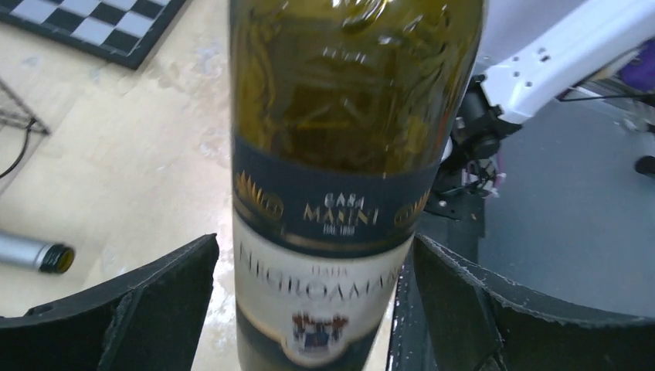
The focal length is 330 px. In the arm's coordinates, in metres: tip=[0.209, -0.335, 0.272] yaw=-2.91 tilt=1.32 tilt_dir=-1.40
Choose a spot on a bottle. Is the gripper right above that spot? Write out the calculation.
Bottle: pixel (351, 69)
Spot straight below the gripper: (314, 242)
Error right in the image ≈ -0.011 m (as if seen from straight overhead; perspective puts the point's pixel right of the landing spot)
Error up in the image ≈ 0.009 m
Image right, in the arm's axes = (cos(yaw), sin(yaw)) = (cos(-2.91), sin(-2.91)) = (-0.973, -0.230)
Image up, in the arm's axes = (-sin(yaw), cos(yaw)) = (0.230, -0.973)
Move = error right × image right + error up × image up = -0.011 × (-0.973, -0.230) + 0.009 × (0.230, -0.973) = (0.013, -0.006) m
New position = tip + move = (0.209, -0.335) + (0.013, -0.006) = (0.222, -0.341) m
Length of the move = √(0.013² + (-0.006)²) = 0.014 m
Lined up (within 0.02 m)? 0.014 < 0.02, so yes
